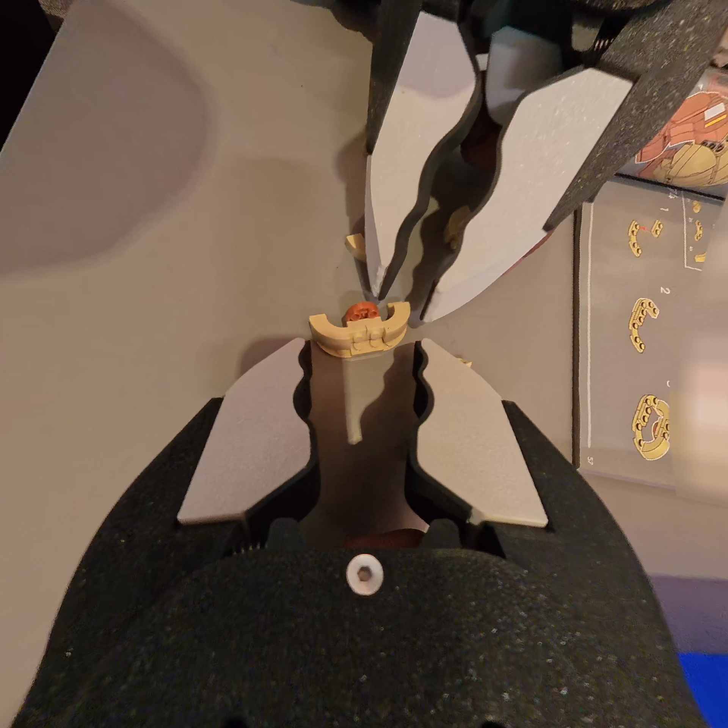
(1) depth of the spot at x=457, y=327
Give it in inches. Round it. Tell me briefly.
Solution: Relative to the camera, the spot at x=457, y=327 sits at a depth of 6 in.
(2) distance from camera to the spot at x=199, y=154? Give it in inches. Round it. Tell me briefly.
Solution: In this image, the depth of the spot at x=199, y=154 is roughly 6 in.
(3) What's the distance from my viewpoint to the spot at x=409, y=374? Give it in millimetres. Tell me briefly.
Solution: The spot at x=409, y=374 is at a depth of 151 mm.
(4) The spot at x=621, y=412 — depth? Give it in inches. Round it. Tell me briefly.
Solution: Seen from the camera, the spot at x=621, y=412 lies at a depth of 6 in.
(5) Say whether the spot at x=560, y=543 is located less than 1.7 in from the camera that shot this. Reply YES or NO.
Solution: NO
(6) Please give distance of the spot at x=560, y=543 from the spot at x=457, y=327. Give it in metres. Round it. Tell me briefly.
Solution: The distance separating the spot at x=560, y=543 and the spot at x=457, y=327 is roughly 0.12 m.
